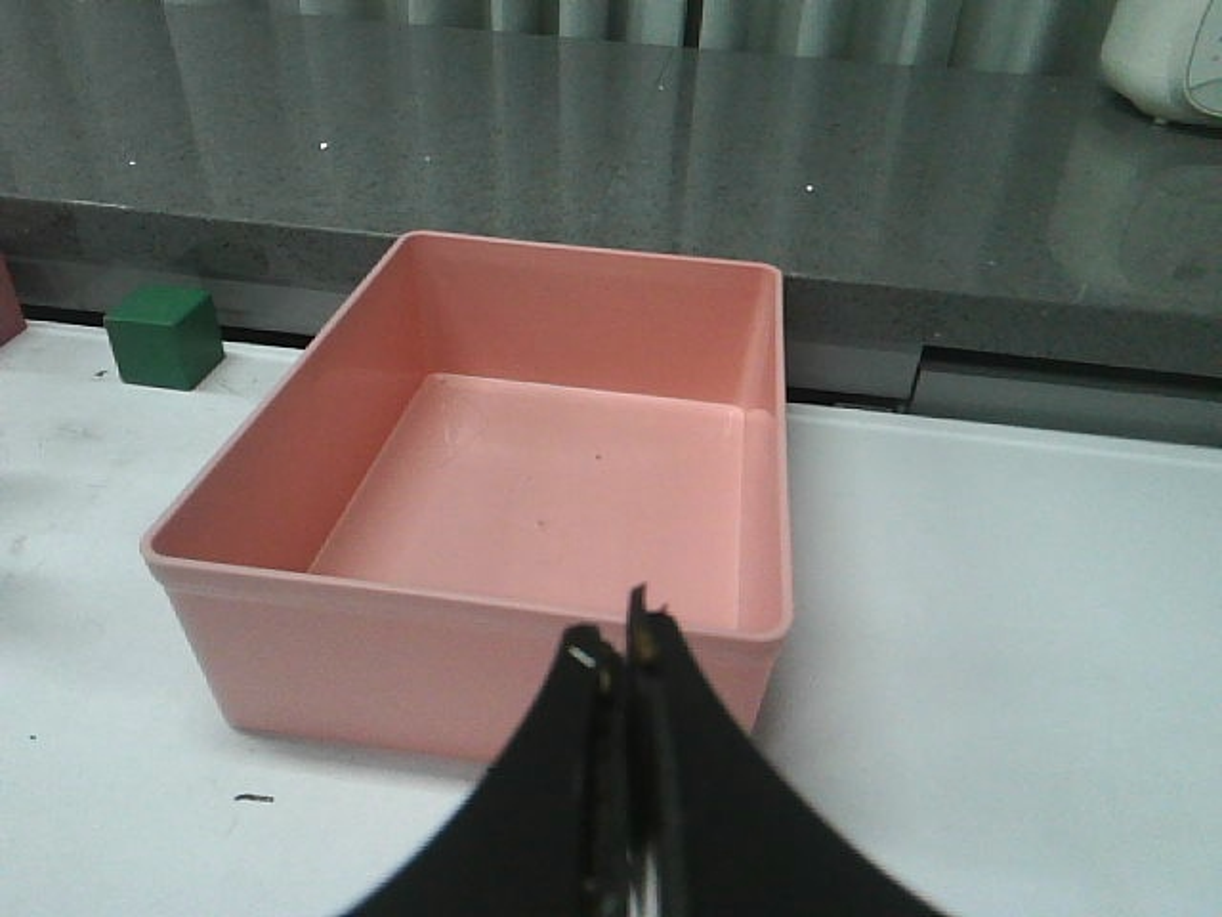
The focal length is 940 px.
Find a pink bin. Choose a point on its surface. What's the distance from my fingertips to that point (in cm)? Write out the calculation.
Where the fingertips would meet: at (629, 694), depth ~ 11.7 cm
Pink bin: at (480, 619), depth ~ 33.4 cm
Ahead = object depth - fingertip depth = 33.4 - 11.7 = 21.7 cm
Right of the fingertips ~ -4.7 cm
Down from the fingertips ~ 3.3 cm
Distance = sqrt(ahead**2 + right**2 + down**2) = sqrt(21.7**2 + (-4.7)**2 + 3.3**2) = 22.4 cm
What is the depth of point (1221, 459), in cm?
60.5
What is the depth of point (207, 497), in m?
0.381
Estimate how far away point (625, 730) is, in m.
0.097
